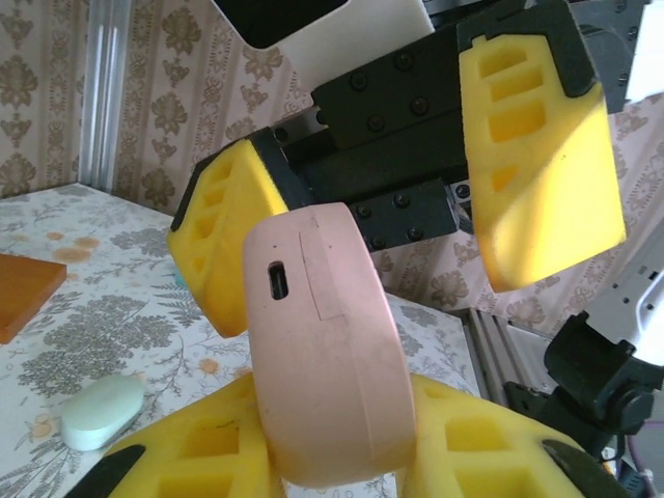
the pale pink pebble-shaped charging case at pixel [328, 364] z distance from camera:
6.2 cm
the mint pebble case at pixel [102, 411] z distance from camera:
28.5 cm
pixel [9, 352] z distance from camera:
34.0 cm
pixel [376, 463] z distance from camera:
6.2 cm
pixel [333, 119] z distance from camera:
14.3 cm
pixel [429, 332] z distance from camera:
59.4 cm
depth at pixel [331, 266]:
7.1 cm
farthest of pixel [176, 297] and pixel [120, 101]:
pixel [120, 101]
